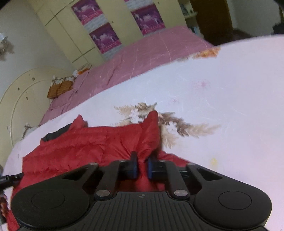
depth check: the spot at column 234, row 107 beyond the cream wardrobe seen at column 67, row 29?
No.
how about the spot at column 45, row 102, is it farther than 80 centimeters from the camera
Yes.
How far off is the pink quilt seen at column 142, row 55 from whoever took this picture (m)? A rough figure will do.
1.07 meters.
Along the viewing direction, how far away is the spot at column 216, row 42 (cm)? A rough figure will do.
174 centimeters.
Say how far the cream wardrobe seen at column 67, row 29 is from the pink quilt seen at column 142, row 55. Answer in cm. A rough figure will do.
149 centimeters.
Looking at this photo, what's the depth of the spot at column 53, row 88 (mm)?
1369 millimeters.
